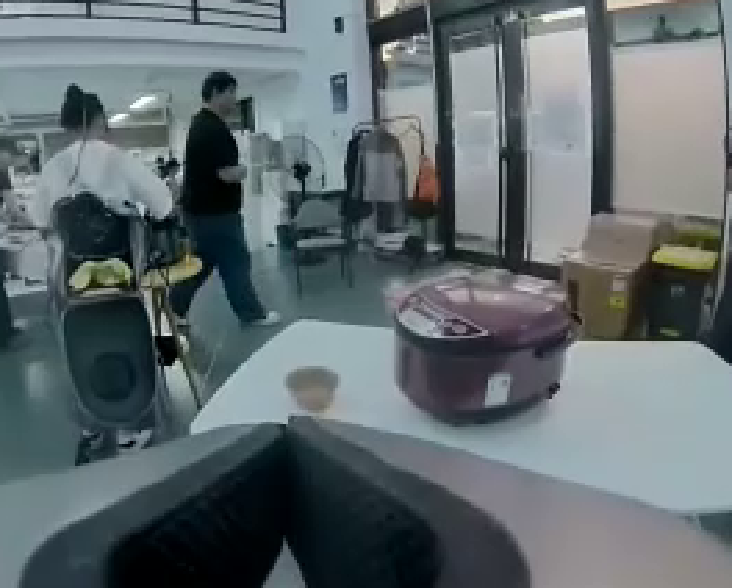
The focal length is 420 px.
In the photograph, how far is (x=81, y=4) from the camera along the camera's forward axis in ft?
9.595

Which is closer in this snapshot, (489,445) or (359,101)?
(489,445)

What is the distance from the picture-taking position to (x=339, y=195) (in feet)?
14.630

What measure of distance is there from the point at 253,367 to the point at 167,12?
4450mm

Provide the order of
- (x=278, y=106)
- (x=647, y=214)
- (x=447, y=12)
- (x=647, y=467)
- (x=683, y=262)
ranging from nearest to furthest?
1. (x=647, y=467)
2. (x=683, y=262)
3. (x=647, y=214)
4. (x=447, y=12)
5. (x=278, y=106)

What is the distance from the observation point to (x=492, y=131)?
3638 mm

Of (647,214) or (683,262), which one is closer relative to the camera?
(683,262)

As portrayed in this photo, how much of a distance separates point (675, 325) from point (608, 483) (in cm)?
243.0

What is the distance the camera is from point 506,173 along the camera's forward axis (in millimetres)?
3661

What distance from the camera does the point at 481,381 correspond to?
0.726m

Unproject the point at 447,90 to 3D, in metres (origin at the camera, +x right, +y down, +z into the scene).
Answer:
(0.853, -1.949, 3.811)

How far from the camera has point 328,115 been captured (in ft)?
14.728

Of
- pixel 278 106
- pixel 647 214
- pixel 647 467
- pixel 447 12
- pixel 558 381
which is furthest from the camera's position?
pixel 278 106

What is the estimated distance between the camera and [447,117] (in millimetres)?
3900

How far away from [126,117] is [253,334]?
153.46 inches

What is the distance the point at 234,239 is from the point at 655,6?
11.381ft

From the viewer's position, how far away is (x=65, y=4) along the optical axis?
2.832 meters

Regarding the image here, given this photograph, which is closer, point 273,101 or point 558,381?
point 558,381

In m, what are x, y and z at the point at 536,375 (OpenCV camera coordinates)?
(0.307, 0.151, 0.762)

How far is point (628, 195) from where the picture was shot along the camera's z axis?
2986 millimetres

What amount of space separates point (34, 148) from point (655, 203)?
5624 mm

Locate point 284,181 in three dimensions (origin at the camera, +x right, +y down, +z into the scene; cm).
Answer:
(-92.2, -127.5, 461.4)

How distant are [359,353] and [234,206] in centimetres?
192.6
